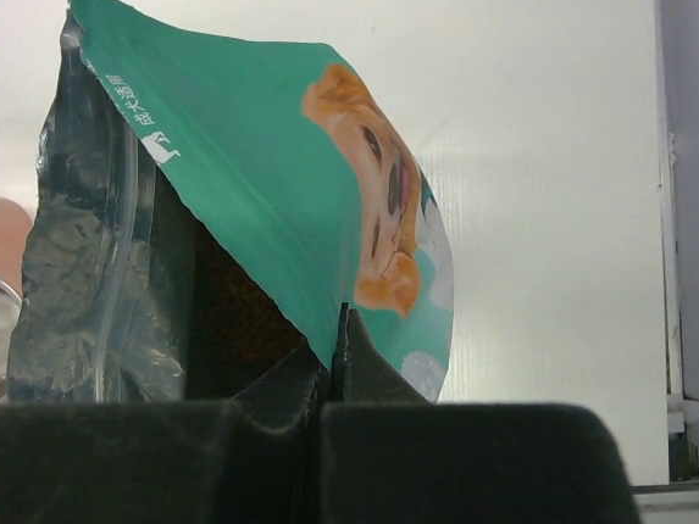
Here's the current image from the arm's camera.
Between the spot at pixel (x=358, y=135) and the spot at pixel (x=483, y=143), the one more in the foreground is the spot at pixel (x=358, y=135).
Relative to the camera, the spot at pixel (x=194, y=144) sits at a depth of 109 mm.
The depth at the spot at pixel (x=156, y=44) is 123 mm.
